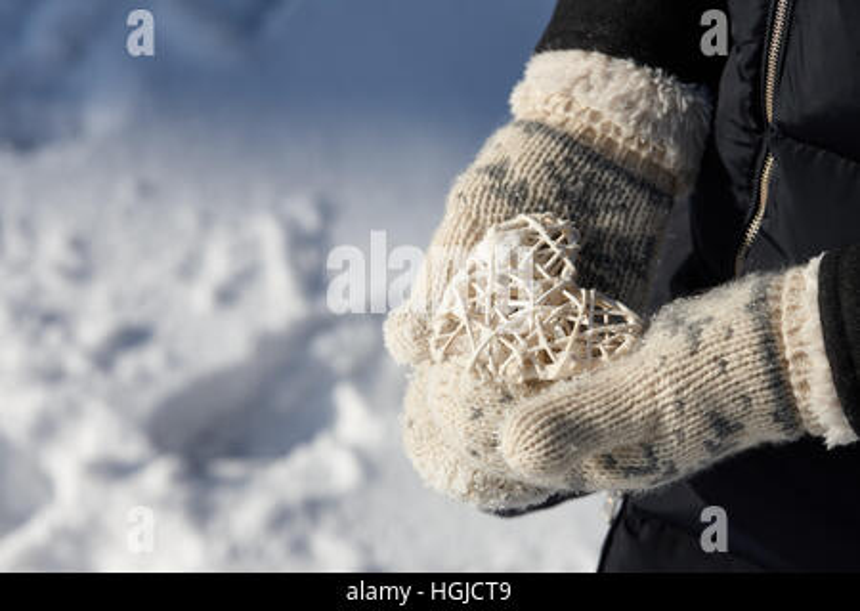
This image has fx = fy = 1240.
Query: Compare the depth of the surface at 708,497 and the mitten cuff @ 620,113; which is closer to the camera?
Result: the mitten cuff @ 620,113
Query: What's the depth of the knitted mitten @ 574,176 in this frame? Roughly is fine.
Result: roughly 0.71 m
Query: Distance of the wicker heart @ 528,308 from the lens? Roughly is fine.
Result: roughly 0.65 m
